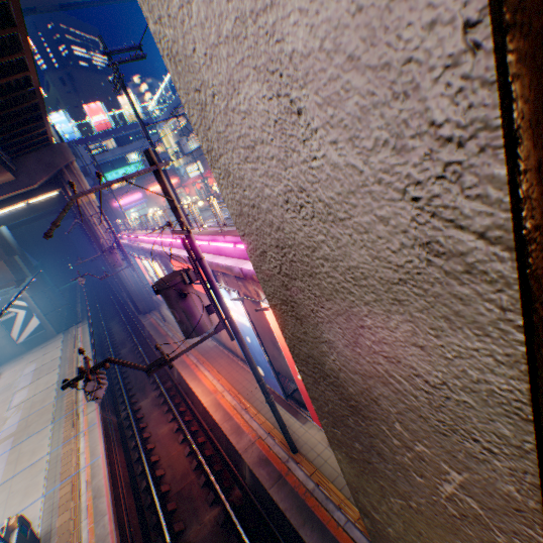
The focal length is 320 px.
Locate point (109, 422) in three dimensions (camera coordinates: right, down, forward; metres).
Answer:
(-8.80, 8.22, 17.51)

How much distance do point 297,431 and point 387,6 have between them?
12365 mm

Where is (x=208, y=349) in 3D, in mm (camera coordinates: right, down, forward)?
(-3793, 4738, 19432)

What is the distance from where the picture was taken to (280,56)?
3.46ft

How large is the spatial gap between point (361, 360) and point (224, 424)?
1314 cm

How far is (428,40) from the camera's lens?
2.28 ft

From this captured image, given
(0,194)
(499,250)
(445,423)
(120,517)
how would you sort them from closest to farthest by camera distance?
(499,250) → (445,423) → (120,517) → (0,194)

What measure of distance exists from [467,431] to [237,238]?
369 inches

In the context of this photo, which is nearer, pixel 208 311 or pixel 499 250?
pixel 499 250

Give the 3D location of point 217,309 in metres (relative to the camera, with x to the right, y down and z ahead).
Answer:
(-1.47, 1.04, 8.82)

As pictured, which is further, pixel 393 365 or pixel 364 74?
pixel 393 365

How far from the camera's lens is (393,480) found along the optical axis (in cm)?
195

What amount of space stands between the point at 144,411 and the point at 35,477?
17.3 ft

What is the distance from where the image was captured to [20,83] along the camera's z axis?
1528cm

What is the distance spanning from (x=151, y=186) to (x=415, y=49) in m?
65.0

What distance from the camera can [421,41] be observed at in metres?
0.71

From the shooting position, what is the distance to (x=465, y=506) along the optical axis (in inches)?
56.2

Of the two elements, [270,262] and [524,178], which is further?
[270,262]

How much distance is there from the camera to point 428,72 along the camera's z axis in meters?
0.72

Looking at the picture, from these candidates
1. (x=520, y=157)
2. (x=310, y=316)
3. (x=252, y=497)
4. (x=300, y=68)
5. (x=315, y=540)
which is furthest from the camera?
(x=252, y=497)

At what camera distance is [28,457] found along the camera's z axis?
53.0 ft

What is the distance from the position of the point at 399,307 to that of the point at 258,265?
1023 mm

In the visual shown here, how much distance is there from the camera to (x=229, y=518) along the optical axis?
1068 cm
